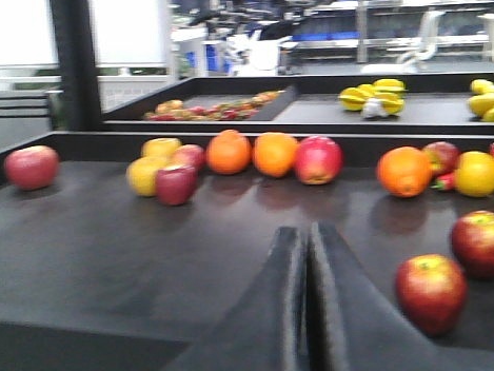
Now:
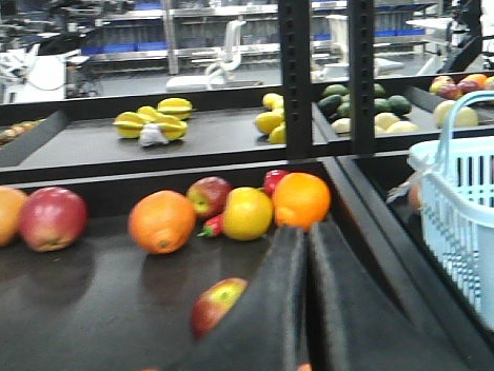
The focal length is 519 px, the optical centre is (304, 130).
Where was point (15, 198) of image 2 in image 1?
[289, 142]
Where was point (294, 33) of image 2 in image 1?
out of view
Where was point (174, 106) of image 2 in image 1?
[388, 86]
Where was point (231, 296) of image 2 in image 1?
[487, 222]
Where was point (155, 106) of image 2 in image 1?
[372, 85]
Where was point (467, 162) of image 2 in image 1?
out of view
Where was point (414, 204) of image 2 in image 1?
out of view
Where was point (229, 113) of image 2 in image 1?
[437, 95]
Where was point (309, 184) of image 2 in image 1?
out of view
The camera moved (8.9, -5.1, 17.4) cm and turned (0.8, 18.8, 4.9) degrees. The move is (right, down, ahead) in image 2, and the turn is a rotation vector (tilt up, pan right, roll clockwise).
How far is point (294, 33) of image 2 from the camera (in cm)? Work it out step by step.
In image 1: out of view, so can't triangulate
Estimated depth ≈ 92.6 cm
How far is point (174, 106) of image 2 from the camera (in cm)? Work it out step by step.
In image 1: (388, 86)
Lens distortion: small
Without the rotation = (388, 86) rotated by (-0.8, -18.8, -4.9) degrees = (213, 94)
Shift in x = 213 - 174 = 39 px
Pixels from centre = 213 - 304 = -91 px
Depth = (focal length · move right - pixels from centre · move ahead) / shift = (519 · 8.9 - (-91) · 17.4) / 39 = (4619.1 - (-1583.4)) / 39 = 6202.5 / 39 = 159.0 cm
